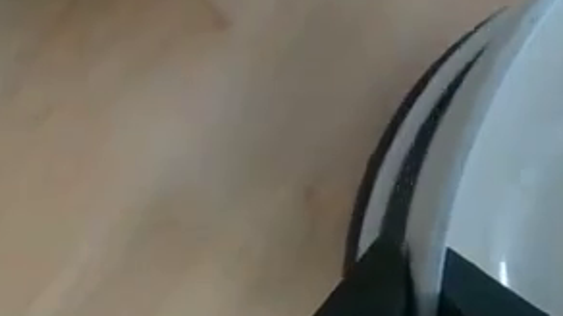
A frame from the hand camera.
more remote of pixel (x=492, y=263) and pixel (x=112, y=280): pixel (x=112, y=280)
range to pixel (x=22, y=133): 21.1 cm
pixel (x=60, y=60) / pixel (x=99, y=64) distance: 1.2 cm
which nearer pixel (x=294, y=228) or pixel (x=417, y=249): pixel (x=417, y=249)
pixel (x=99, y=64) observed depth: 21.1 cm
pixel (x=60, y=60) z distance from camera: 21.1 cm
